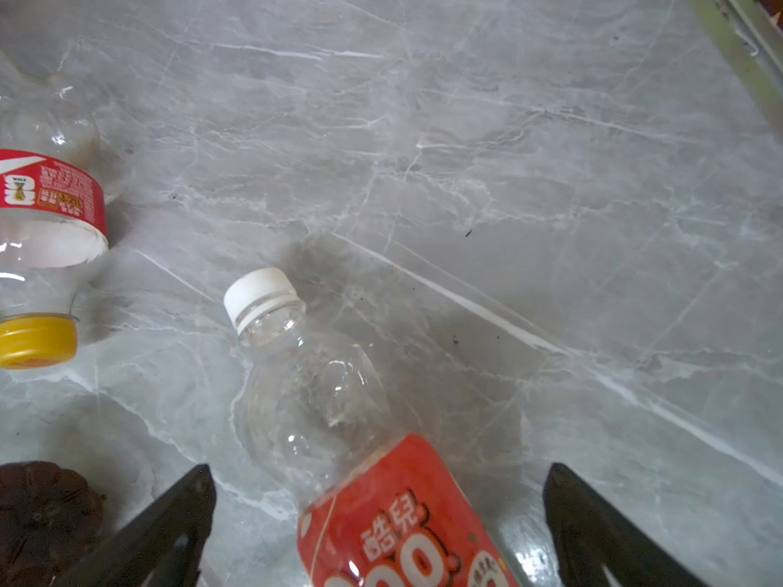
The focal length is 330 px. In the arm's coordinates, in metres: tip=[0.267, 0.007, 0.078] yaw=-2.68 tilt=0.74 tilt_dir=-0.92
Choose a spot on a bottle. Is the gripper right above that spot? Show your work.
Bottle: pixel (391, 528)
Going straight down, the gripper lands at: (381, 468)
Gap right in the picture ≈ 0.004 m
Gap up in the picture ≈ -0.015 m
Picture right, in the arm's axes = (cos(yaw), sin(yaw)) = (cos(-2.68), sin(-2.68)) = (-0.895, -0.445)
Picture up, in the arm's axes = (-sin(yaw), cos(yaw)) = (0.445, -0.895)
Move = gap right × picture right + gap up × picture up = 0.004 × (-0.895, -0.445) + (-0.015) × (0.445, -0.895) = (-0.010, 0.012) m
Target = tip + move = (0.267, 0.007) + (-0.010, 0.012) = (0.257, 0.019) m
Length of the move = √((-0.010)² + 0.012²) = 0.016 m
Lined up (within 0.02 m)? 0.016 < 0.02, so yes
